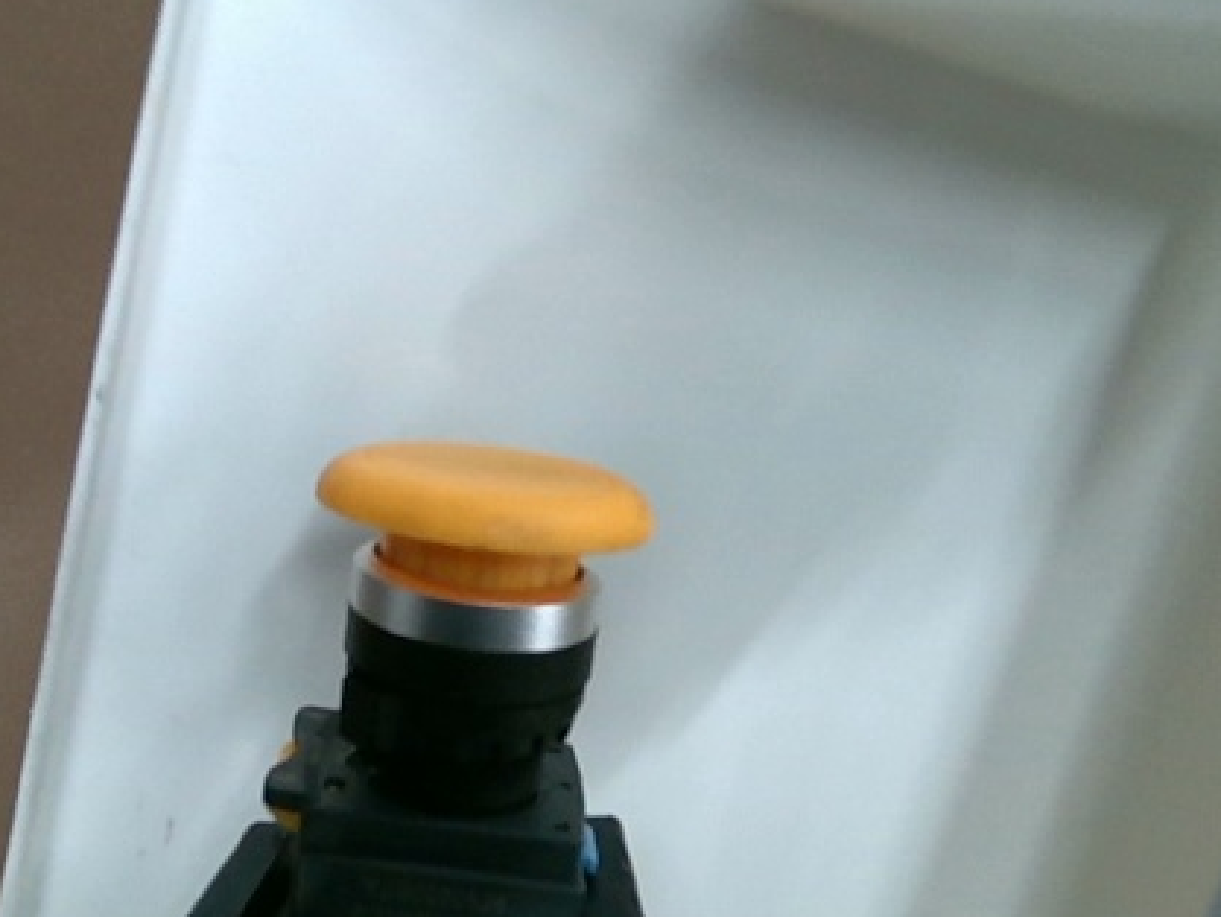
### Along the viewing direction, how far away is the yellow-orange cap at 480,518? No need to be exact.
13 centimetres

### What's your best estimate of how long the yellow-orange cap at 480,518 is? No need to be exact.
4 centimetres

